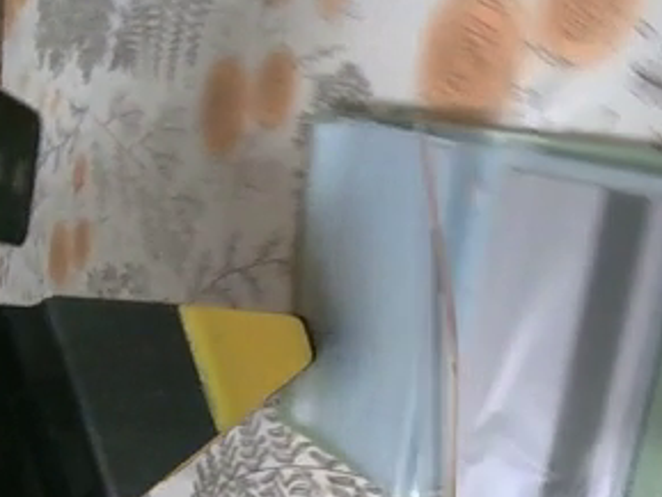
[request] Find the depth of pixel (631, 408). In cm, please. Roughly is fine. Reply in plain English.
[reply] Pixel (631, 408) sits about 18 centimeters away.
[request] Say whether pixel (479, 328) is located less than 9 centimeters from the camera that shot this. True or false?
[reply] False
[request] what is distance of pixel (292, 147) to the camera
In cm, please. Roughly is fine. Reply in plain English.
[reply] Depth: 32 centimeters.
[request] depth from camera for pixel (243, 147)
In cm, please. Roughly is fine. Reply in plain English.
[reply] 35 centimeters.
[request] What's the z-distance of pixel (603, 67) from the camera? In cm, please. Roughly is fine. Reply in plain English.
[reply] Maybe 20 centimeters.
